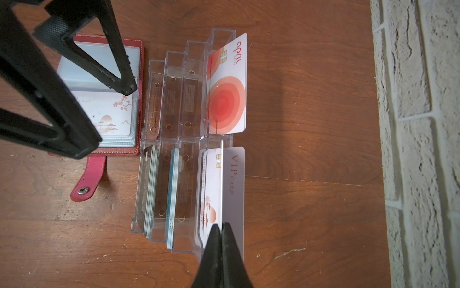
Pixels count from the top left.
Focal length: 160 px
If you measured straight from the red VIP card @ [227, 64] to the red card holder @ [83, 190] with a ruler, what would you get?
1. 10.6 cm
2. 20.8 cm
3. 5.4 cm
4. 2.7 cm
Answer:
2
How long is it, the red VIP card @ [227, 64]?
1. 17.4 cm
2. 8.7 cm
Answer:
2
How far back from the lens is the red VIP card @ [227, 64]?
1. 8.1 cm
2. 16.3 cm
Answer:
2
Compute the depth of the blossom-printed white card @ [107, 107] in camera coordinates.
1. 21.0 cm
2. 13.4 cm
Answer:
1
